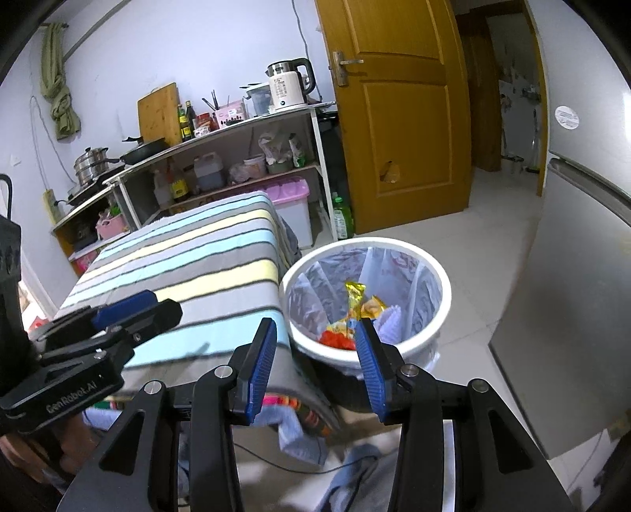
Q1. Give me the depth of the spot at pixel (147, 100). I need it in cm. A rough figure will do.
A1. 98

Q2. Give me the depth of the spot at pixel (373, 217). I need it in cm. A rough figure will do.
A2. 129

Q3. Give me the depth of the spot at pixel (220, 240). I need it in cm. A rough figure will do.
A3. 42

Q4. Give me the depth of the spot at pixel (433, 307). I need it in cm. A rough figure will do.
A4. 32

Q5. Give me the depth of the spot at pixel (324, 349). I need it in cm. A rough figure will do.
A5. 25

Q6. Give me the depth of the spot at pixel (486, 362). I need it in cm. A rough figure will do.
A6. 59

